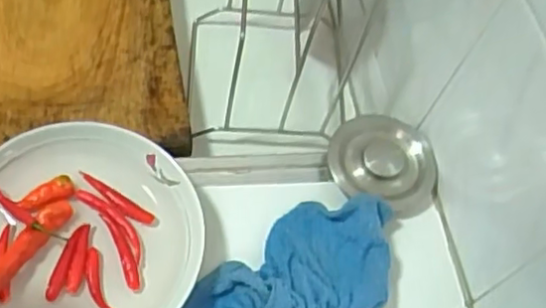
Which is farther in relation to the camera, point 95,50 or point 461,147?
point 95,50

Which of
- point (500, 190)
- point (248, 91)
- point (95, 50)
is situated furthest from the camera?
point (248, 91)

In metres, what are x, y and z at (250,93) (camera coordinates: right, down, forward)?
(-0.028, -0.073, 0.809)

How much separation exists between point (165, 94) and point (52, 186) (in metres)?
0.181

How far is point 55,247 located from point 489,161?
1.111 feet

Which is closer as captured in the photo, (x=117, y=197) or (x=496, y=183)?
(x=117, y=197)

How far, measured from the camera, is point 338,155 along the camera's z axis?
1.792 feet

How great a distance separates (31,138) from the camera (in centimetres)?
47.8

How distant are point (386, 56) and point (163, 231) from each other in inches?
11.20

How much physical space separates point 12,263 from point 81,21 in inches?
12.38

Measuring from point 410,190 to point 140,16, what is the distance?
0.318 metres

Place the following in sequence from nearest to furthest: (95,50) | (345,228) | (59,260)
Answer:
(59,260) < (345,228) < (95,50)

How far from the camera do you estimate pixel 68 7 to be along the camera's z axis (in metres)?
0.660

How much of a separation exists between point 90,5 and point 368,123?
0.317 metres

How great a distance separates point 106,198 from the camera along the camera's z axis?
1.571 feet

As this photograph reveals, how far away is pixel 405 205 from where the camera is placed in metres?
0.529

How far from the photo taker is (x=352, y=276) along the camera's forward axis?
48.2 centimetres

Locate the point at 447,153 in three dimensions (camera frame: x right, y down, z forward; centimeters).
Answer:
(13.4, 0.0, 54.8)

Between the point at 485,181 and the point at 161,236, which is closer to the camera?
the point at 161,236

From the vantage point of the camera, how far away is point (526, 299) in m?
0.451

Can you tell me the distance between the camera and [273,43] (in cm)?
74.9

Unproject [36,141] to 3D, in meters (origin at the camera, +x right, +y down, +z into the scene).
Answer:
(-0.179, -0.010, 0.479)

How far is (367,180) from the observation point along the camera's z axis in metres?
0.536
